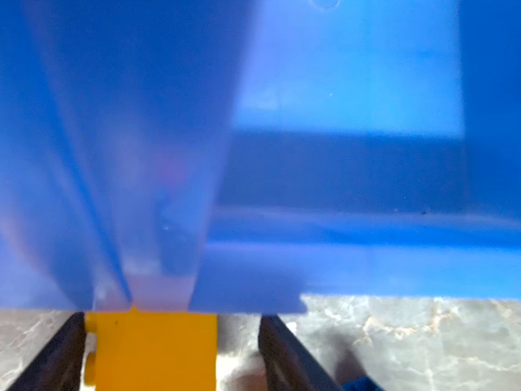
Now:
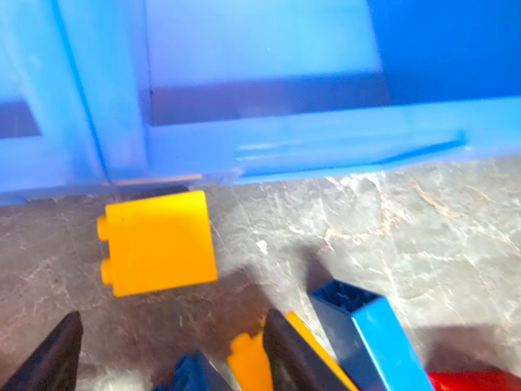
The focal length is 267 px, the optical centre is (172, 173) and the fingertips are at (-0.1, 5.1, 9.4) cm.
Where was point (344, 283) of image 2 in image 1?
[379, 386]
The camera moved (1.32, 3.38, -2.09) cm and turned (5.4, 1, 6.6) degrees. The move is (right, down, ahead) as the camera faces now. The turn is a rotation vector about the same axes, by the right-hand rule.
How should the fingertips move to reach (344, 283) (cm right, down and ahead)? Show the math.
Match in image 1: (379, 386)
Lens distortion: small
With the camera's turn undone = (379, 386) rotated by (-5.4, -1, -6.6) degrees = (414, 399)
Disparity in y = 399 - 283 = 116 px
Pixels from centre = 399 - 173 = 226 px
Depth = (focal length × move down - pixels from centre × move ahead) / disparity = (267 × 3.38 - 226 × (-2.09)) / 116 = (902.46 - (-472.34)) / 116 = 1374.8 / 116 = 11.9 cm
Right of the camera ≈ 7.7 cm
Down from the camera ≈ 4.6 cm
From the fingertips = (right, down, depth) - fingertips = (7.7, 4.6, 11.9) - (-0.1, 5.1, 9.4) = (7.8, -0.5, 2.5) cm
Would closing now pinch that exact spot? no
